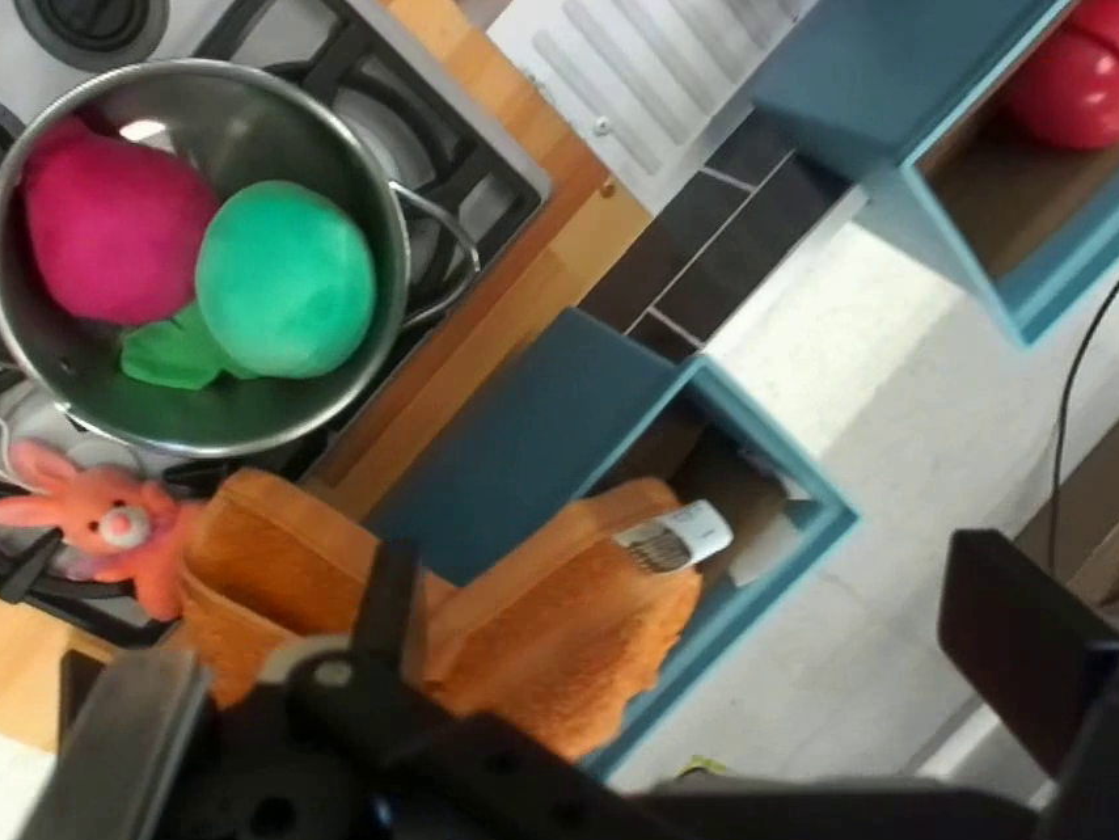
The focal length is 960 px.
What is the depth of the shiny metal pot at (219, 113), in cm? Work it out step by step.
Physical size ≈ 12.9 cm
Edges: (65, 410), (333, 114)
Apparent size = √((333 - 65)² + (410 - 114)²) = 399 px
Depth = focal length · physical size / apparent size = 960 · 12.9 / 399 = 31.0 cm
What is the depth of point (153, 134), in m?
0.313
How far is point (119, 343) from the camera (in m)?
0.358
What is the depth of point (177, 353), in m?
0.355
